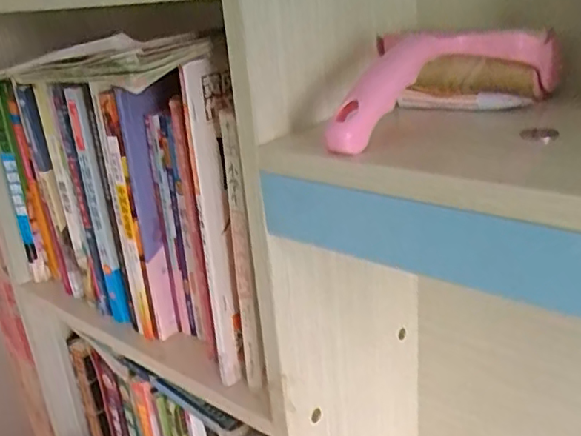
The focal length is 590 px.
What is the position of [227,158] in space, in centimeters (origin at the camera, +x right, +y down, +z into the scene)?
(-4.1, -3.9, 38.6)

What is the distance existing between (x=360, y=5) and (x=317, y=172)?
14.6 centimetres

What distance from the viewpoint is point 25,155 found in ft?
2.041

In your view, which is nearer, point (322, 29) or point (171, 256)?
point (322, 29)

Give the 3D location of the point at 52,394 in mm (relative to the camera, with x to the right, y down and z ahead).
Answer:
(-325, 242, 803)

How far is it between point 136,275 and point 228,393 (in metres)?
0.142

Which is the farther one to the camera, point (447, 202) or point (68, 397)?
point (68, 397)

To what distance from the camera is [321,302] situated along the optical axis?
1.396 feet

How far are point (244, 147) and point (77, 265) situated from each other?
351mm

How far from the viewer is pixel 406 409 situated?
0.580 meters

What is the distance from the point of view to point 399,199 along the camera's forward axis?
0.948 ft

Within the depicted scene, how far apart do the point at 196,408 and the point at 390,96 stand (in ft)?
1.196

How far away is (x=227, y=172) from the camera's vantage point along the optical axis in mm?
394

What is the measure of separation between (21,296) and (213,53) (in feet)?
1.574

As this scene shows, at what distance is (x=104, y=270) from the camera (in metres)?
0.571

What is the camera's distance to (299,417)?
43.2 centimetres

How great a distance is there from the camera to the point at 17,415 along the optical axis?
3.941 ft

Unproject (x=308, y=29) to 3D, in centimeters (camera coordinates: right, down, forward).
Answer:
(1.1, -11.7, 36.3)

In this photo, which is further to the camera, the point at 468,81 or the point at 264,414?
the point at 264,414

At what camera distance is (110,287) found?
571 mm

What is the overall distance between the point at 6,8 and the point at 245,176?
29.4cm

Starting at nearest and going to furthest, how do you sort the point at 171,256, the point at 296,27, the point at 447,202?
the point at 447,202
the point at 296,27
the point at 171,256

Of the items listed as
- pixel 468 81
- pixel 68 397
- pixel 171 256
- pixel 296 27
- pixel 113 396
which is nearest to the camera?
pixel 296 27
